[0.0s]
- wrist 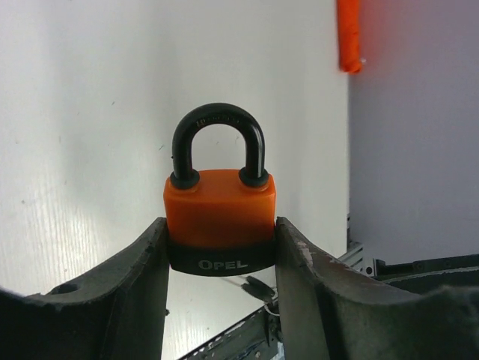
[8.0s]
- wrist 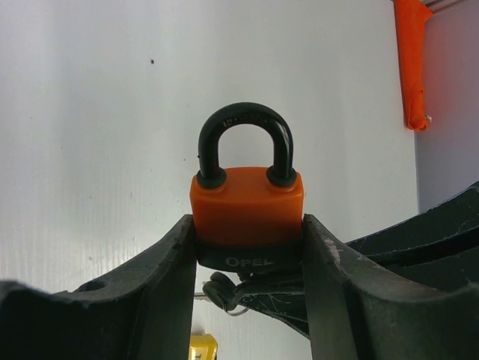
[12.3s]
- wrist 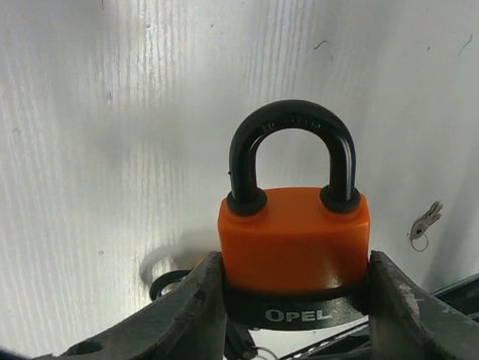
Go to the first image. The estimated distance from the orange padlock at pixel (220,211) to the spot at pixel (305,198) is 22.2 inches.
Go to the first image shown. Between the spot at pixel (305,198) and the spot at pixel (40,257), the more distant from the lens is the spot at pixel (305,198).
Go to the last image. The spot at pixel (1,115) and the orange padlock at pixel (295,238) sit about 6.3 inches from each other.
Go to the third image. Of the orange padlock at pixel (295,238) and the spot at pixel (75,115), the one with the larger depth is the spot at pixel (75,115).
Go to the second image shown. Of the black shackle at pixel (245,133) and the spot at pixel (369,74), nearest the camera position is the black shackle at pixel (245,133).
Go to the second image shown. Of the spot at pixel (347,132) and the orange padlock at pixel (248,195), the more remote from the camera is the spot at pixel (347,132).
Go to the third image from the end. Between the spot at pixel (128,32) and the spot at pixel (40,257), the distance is 10.4 inches.
